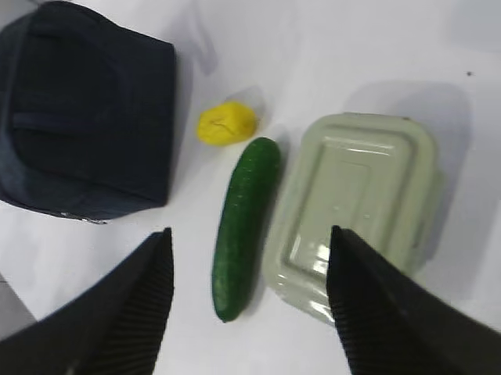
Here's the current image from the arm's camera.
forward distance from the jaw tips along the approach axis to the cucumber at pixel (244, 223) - 8.0 inches
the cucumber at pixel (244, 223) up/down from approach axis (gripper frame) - down by 4.5 inches
